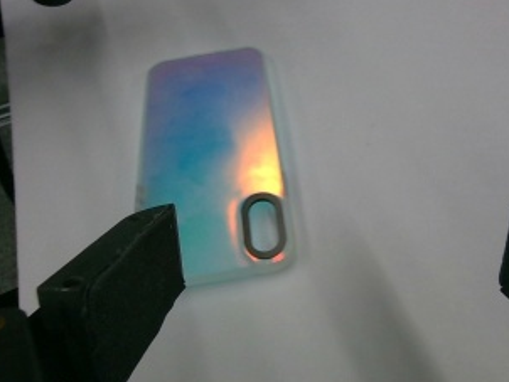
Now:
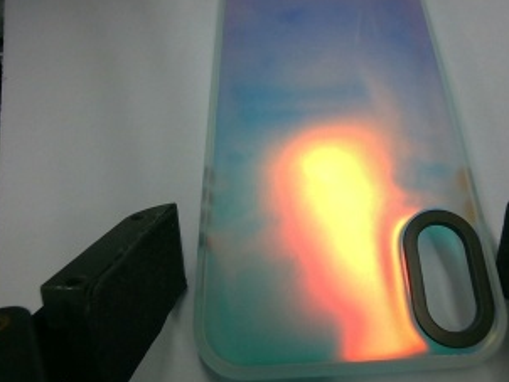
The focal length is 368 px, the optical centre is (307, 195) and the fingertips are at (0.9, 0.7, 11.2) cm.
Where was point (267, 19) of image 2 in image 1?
[176, 93]
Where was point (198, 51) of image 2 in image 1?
[133, 117]
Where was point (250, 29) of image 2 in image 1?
[164, 103]
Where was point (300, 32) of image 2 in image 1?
[197, 100]
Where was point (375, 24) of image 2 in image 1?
[237, 93]
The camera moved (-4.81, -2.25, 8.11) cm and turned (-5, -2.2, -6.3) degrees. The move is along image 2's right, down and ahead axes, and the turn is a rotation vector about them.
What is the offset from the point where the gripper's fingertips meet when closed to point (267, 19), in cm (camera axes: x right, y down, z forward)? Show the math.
In image 1: (176, 93)
Lens distortion: small
Corrected for the turn = (176, 93) rotated by (5, 2.2, 6.3) degrees = (202, 46)
Parallax in x = 202 - 267 = -65 px
Pixels from centre = 202 - 307 = -105 px
Depth = (focal length * move right - pixels from centre * move ahead) / parallax = (368 * (-4.81) - (-105) * 8.11) / (-65) = (-1770.08 - (-851.55)) / (-65) = -918.53 / (-65) = 14.1 cm
Right of the camera = (x - centre x) * depth / focal length = (267 - 307) * 14.1 / 368 = -1.5 cm
Down from the camera = (y - centre y) * depth / focal length = (19 - 195) * 14.1 / 368 = -6.7 cm
Offset = (right, down, depth) - fingertips = (-1.5, -6.7, 14.1) - (0.9, 0.7, 11.2) = (-2.4, -7.4, 2.9) cm
Between the fingers? no
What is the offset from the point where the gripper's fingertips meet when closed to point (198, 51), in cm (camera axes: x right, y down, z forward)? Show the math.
In image 1: (133, 117)
Lens distortion: small
Corrected for the turn = (133, 117) rotated by (5, 2.2, 6.3) degrees = (157, 66)
Parallax in x = 157 - 198 = -41 px
Pixels from centre = 157 - 307 = -150 px
Depth = (focal length * move right - pixels from centre * move ahead) / parallax = (368 * (-4.81) - (-150) * 8.11) / (-41) = (-1770.08 - (-1216.5)) / (-41) = -553.58 / (-41) = 13.5 cm
Right of the camera = (x - centre x) * depth / focal length = (198 - 307) * 13.5 / 368 = -4.0 cm
Down from the camera = (y - centre y) * depth / focal length = (51 - 195) * 13.5 / 368 = -5.3 cm
Offset = (right, down, depth) - fingertips = (-4.0, -5.3, 13.5) - (0.9, 0.7, 11.2) = (-4.9, -6.0, 2.3) cm
Between the fingers? no
